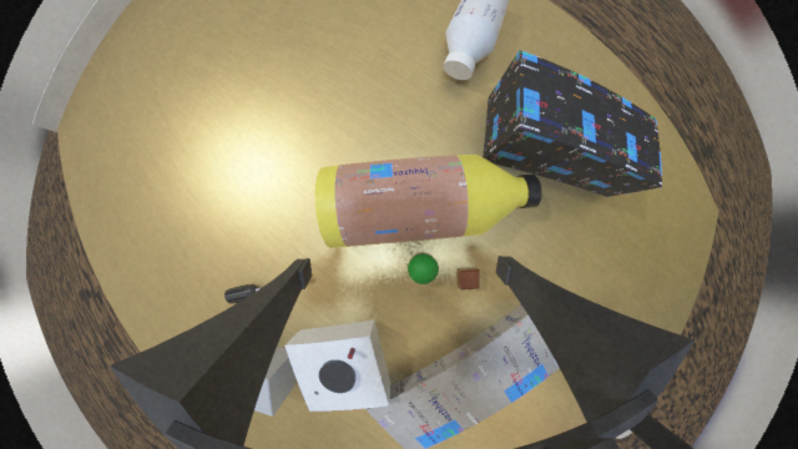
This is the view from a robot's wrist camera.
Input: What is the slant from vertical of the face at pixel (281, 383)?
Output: roughly 0 deg
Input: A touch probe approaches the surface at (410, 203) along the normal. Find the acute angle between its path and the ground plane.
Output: roughly 78 deg
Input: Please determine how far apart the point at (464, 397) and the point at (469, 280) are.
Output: roughly 12.1 cm
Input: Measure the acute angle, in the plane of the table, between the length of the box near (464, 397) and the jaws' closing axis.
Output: roughly 32 deg
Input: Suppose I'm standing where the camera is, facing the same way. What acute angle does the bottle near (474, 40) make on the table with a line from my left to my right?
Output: roughly 68 deg
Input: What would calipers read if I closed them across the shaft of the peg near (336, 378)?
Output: roughly 3.3 cm
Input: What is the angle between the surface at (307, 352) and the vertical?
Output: roughly 90 deg
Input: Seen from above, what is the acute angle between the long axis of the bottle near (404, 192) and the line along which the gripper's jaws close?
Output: roughly 5 deg
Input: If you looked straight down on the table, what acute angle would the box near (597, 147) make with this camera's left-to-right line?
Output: roughly 10 deg
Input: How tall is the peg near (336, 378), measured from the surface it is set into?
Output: roughly 0.7 cm
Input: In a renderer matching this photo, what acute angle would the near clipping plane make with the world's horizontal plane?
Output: roughly 2 deg
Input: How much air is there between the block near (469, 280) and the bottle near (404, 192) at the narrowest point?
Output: roughly 3.4 cm
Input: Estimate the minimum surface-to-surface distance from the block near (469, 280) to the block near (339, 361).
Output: roughly 8.7 cm
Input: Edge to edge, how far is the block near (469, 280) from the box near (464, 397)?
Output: roughly 4.9 cm
